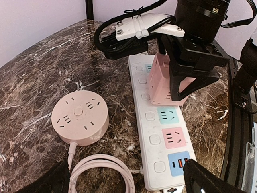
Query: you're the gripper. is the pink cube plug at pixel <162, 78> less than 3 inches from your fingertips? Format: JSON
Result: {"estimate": false}
